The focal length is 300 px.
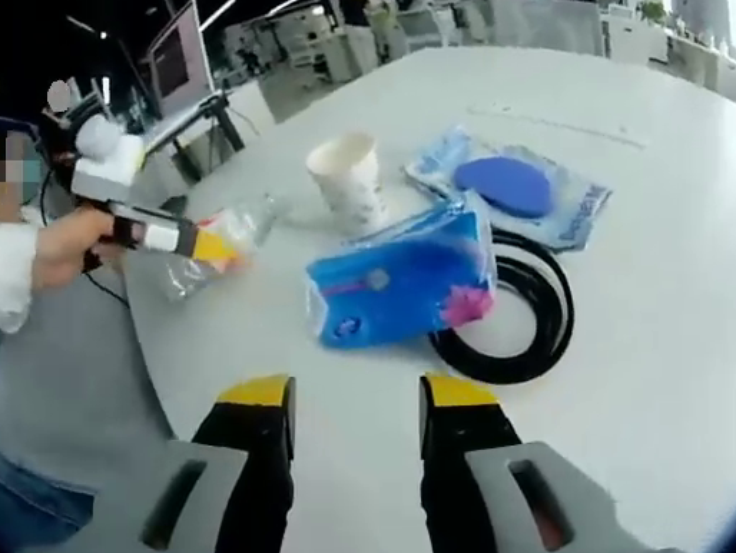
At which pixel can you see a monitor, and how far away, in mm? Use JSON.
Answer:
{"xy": [179, 50], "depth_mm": 459}

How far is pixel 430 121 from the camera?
0.435 meters

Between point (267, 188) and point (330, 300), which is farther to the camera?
point (267, 188)

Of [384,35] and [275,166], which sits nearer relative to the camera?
[275,166]

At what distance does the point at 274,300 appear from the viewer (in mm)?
276

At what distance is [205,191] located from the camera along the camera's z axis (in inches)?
20.49

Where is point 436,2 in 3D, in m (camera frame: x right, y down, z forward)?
(0.826, -2.994, 2.262)

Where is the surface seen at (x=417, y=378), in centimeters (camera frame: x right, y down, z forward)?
(3.3, 6.9, 19.2)

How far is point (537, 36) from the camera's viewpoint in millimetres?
710

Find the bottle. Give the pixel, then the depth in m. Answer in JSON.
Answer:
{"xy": [254, 222], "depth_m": 0.299}

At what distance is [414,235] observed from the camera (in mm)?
208

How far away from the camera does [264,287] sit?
0.954ft

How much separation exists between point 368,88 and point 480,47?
1.584ft

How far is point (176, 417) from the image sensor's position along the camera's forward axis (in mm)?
211

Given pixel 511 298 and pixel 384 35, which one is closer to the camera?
pixel 511 298

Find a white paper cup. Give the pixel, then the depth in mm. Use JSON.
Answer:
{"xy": [347, 181], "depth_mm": 242}

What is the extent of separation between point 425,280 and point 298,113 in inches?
25.90

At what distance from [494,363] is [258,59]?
521.3cm

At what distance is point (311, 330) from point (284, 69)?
502.5 centimetres

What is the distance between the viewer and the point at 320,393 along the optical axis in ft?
0.669

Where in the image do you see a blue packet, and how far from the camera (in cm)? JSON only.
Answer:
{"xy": [398, 282], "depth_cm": 21.8}
